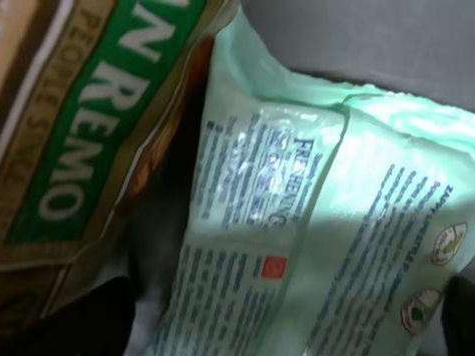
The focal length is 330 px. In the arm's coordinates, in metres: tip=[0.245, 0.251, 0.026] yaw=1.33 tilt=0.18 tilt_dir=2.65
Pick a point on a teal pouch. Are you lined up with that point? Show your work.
Teal pouch: pixel (359, 178)
Spot straight below the gripper: (279, 295)
Error right in the picture ~ 0.018 m
Error up in the picture ~ 0.038 m
Picture right, in the arm's axes = (cos(yaw), sin(yaw)) = (cos(1.33), sin(1.33)) = (0.238, 0.971)
Picture up, in the arm's axes = (-sin(yaw), cos(yaw)) = (-0.971, 0.238)
Move = error right * picture right + error up * picture up = 0.018 * (0.238, 0.971) + 0.038 * (-0.971, 0.238) = (-0.033, 0.027) m
Goal = tip + move = (0.245, 0.251) + (-0.033, 0.027) = (0.212, 0.278) m
Distance to move = sqrt((-0.033)**2 + 0.027**2) = 0.043 m
Lined up (within 0.02 m)? 0.043 >= 0.02, so no
